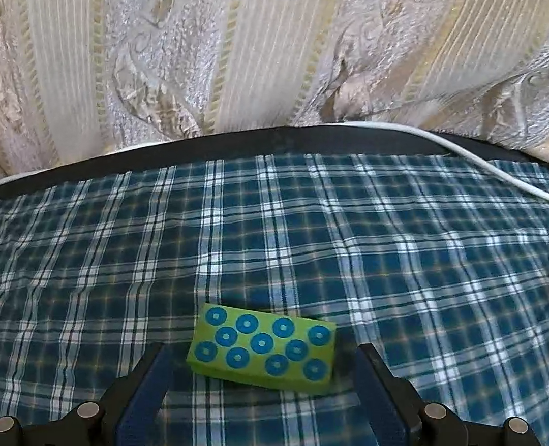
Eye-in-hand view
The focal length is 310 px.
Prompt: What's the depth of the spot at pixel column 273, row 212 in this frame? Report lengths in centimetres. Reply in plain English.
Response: The depth of the spot at pixel column 273, row 212 is 20.0 cm.

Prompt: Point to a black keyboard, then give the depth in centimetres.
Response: I can't spot any black keyboard.

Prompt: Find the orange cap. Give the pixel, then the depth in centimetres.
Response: The camera can't see the orange cap from here.

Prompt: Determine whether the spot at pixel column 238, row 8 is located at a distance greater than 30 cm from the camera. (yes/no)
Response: No.

